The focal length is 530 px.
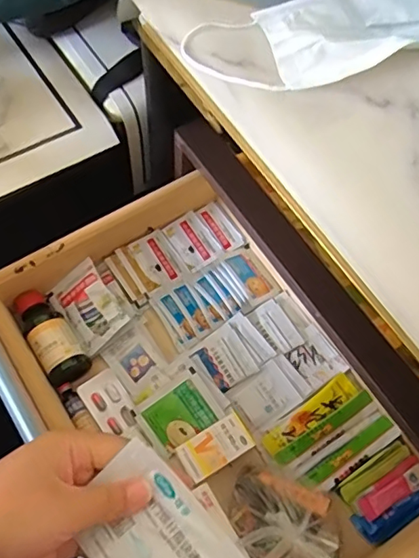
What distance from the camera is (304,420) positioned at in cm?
49.7

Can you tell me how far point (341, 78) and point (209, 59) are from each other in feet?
0.317

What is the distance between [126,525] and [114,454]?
0.039 meters

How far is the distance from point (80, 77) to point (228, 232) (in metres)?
0.235

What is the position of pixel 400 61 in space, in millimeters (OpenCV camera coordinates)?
(141, -160, 395)

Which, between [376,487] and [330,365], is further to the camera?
[330,365]

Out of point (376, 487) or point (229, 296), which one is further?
point (229, 296)

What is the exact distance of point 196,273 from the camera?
1.885 ft

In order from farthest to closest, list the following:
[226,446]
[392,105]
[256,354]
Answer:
[256,354], [226,446], [392,105]

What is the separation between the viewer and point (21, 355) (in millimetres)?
493

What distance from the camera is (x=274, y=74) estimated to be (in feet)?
1.286

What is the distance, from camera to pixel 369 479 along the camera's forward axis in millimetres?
477

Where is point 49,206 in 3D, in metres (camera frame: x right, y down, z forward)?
(-0.180, -0.081, 0.597)

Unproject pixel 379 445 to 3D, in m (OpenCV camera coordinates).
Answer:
(0.161, 0.159, 0.489)

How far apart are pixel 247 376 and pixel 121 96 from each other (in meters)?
0.319

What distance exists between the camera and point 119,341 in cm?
53.8

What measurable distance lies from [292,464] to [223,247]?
241 mm

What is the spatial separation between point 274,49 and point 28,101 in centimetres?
27.6

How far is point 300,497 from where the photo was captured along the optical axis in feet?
1.491

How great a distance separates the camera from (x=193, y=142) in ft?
1.818

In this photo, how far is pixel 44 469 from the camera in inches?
10.86

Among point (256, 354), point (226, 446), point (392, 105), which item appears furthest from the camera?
point (256, 354)

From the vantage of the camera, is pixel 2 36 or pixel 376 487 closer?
pixel 376 487
